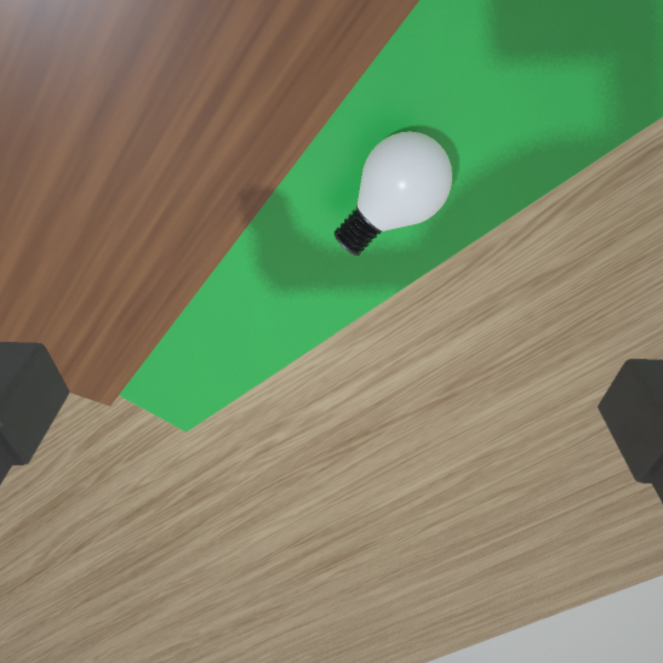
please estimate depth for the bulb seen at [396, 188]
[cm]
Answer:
15.3 centimeters or so.
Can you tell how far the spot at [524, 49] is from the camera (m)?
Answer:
About 0.159 meters.
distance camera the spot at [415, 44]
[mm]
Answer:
The camera is 153 millimeters from the spot at [415, 44].
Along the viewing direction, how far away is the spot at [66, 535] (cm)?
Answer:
Around 185.9 centimeters.
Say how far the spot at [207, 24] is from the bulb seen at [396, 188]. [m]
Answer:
Close to 0.076 meters.
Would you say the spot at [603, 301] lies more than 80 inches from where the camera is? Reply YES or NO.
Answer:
NO.
